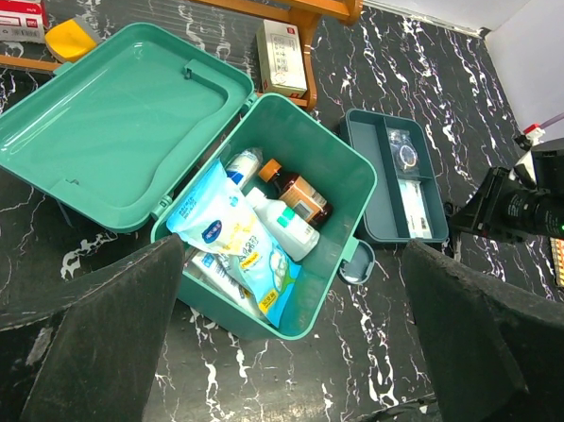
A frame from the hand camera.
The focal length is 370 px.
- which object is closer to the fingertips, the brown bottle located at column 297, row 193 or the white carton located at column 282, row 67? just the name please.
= brown bottle
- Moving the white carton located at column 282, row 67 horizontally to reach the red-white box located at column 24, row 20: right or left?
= left
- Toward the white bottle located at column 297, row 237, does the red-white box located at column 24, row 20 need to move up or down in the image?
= down
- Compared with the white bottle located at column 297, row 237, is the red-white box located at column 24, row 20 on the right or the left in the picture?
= left
